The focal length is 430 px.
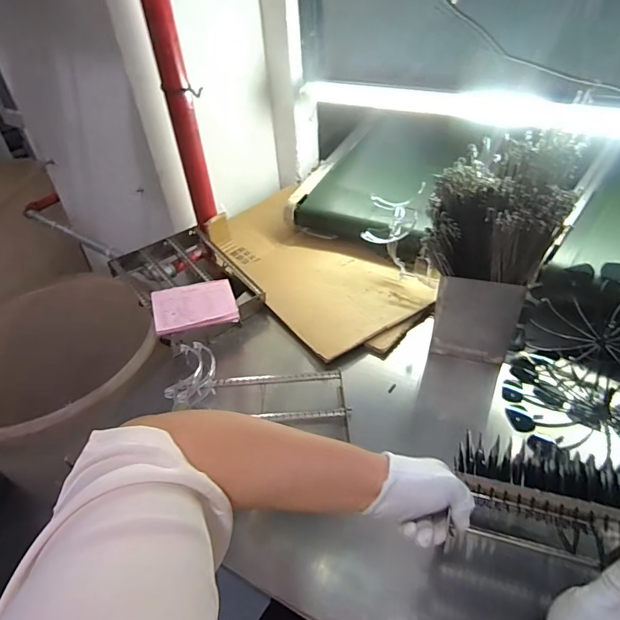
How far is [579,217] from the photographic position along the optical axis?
3.242ft

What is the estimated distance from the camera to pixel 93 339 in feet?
4.599

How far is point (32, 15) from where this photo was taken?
0.974m

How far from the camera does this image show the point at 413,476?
384 millimetres

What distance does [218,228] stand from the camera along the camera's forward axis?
1143mm

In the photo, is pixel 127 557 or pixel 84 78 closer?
pixel 127 557

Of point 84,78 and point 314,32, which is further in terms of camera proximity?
point 314,32

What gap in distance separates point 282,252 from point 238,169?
15.87 inches

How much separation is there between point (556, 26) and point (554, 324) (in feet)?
5.719

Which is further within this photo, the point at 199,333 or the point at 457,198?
the point at 199,333

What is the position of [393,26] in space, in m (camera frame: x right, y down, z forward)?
(0.245, -0.834, 1.257)

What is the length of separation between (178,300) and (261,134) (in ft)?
2.276

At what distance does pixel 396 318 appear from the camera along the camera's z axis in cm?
95.3

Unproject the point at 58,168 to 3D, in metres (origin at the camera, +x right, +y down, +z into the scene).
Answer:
(-0.782, -0.441, 1.325)

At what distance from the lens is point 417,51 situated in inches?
50.99

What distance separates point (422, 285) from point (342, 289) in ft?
0.629

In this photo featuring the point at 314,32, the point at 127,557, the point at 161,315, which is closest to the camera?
the point at 127,557

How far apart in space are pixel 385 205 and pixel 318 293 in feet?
1.044

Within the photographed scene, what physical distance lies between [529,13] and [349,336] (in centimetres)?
199.1

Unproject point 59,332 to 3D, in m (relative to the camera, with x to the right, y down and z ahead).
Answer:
(-0.798, 0.072, 1.357)

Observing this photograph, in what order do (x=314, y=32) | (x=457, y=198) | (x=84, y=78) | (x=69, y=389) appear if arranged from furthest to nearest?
(x=69, y=389) > (x=314, y=32) > (x=84, y=78) > (x=457, y=198)

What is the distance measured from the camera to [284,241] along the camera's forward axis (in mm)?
1250

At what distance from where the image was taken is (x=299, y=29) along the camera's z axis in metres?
1.179
